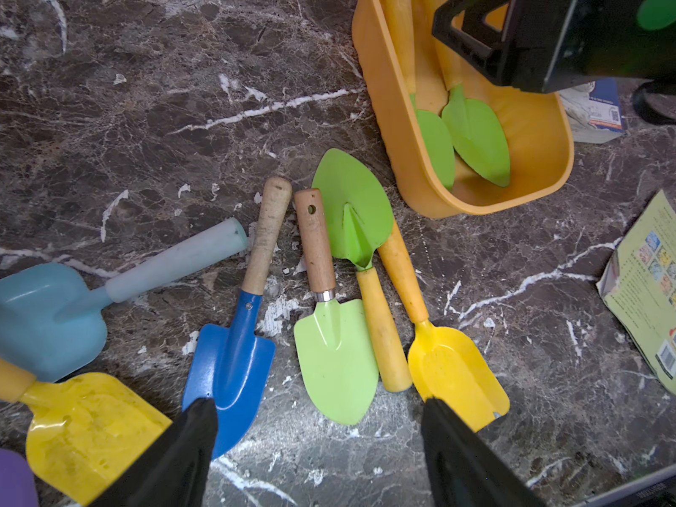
Input: In three-dimensional space, how far apart are point (x=106, y=144) and point (x=529, y=418)?
Output: I'd say 46.3 cm.
Input: In three-dimensional space, how far apart are point (x=360, y=189) and point (x=598, y=44)?
Output: I'd say 15.6 cm.
Input: In three-dimensional space, how far apart are point (x=290, y=330) and point (x=20, y=437)?
Output: I'd say 19.6 cm.
Input: What's the distance to point (x=598, y=44) from the camera position?
Output: The camera is 15.2 cm from point (x=598, y=44).
